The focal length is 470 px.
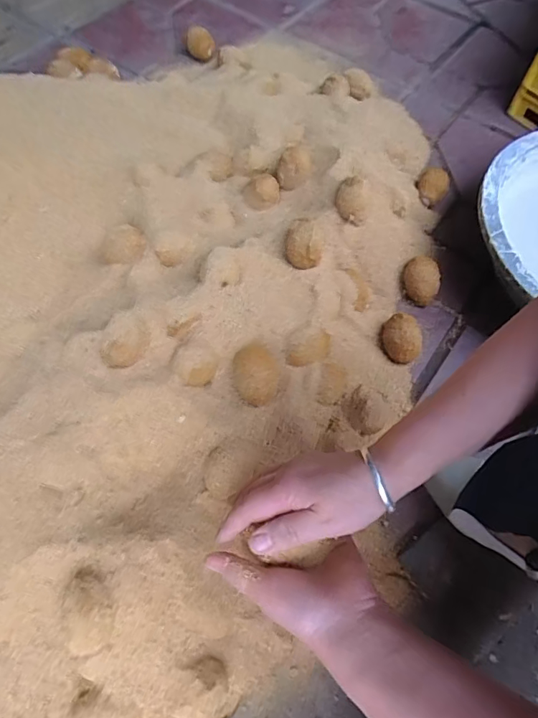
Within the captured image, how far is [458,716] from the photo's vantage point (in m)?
0.258

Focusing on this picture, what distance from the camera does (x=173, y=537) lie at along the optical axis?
43.9cm

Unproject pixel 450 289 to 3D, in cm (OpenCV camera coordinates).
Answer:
(29.9, -11.5, 77.1)

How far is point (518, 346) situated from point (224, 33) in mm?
969

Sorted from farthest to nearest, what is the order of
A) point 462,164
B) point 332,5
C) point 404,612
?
1. point 332,5
2. point 462,164
3. point 404,612

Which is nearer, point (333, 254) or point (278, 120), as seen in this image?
point (333, 254)

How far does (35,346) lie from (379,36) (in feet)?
3.101

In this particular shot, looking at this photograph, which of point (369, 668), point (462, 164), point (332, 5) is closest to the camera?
point (369, 668)

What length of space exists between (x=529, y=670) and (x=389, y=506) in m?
0.424

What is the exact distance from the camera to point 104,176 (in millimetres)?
649

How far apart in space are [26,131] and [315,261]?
0.413 meters

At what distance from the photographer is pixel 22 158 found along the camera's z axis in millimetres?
615

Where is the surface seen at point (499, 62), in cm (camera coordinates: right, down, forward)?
(47.8, -61.3, 96.3)

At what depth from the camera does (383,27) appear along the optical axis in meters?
1.014

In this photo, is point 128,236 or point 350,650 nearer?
point 350,650

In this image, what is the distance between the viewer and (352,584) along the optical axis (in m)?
0.333

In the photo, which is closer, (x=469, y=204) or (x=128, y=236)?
(x=128, y=236)

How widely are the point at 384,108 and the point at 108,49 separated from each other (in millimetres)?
539

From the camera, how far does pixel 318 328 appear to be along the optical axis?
57.7 centimetres

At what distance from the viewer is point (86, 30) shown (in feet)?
3.060

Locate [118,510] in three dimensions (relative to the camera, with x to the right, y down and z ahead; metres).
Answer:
(-0.148, 0.148, 0.469)

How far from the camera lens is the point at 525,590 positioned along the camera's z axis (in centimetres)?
50.2

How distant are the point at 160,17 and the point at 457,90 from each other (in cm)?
63.7
